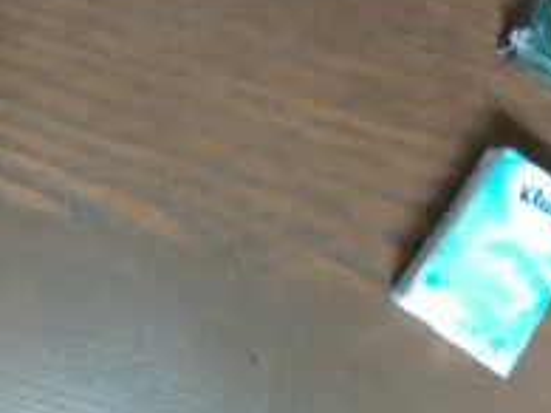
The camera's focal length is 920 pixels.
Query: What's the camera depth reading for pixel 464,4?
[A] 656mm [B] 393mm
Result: B
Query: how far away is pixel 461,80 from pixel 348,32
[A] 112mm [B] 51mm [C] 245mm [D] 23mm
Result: B
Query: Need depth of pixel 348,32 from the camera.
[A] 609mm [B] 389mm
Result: B
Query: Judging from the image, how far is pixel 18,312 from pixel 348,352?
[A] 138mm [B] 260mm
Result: A
